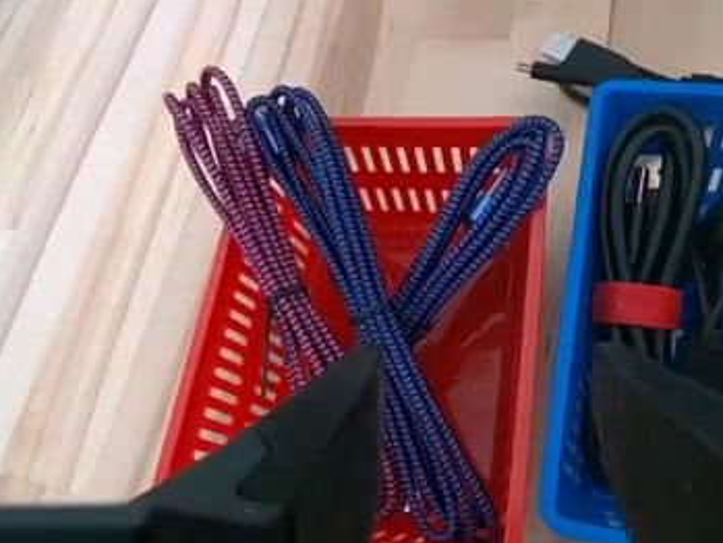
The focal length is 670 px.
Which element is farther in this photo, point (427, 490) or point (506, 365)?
point (506, 365)

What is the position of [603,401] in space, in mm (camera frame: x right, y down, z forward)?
(36, 19, 97)

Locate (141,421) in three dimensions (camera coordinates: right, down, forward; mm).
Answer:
(-90, 62, 290)

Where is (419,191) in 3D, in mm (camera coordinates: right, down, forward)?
(24, -32, 269)

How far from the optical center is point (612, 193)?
214 millimetres

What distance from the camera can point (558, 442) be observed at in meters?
0.186

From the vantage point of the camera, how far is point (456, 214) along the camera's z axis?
23.1 centimetres

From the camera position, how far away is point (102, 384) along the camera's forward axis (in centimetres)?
30.3

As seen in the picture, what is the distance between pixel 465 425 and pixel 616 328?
7.1 cm

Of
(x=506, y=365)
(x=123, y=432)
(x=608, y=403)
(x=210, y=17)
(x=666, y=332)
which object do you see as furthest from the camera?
(x=210, y=17)

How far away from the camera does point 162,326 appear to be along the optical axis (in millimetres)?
306

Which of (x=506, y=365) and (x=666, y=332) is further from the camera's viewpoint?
(x=506, y=365)

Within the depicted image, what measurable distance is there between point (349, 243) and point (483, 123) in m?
0.063

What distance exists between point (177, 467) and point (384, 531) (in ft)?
0.229

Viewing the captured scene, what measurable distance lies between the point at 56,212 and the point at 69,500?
14.3 centimetres

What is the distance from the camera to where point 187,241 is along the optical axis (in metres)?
0.322

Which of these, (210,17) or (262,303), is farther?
(210,17)

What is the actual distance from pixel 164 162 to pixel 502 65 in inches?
6.82

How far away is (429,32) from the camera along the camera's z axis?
1.100 feet

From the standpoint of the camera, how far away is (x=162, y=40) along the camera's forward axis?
15.05 inches

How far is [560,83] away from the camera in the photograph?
0.295 m

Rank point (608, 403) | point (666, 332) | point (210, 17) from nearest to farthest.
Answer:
1. point (608, 403)
2. point (666, 332)
3. point (210, 17)

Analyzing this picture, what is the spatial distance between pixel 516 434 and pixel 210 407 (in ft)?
0.342
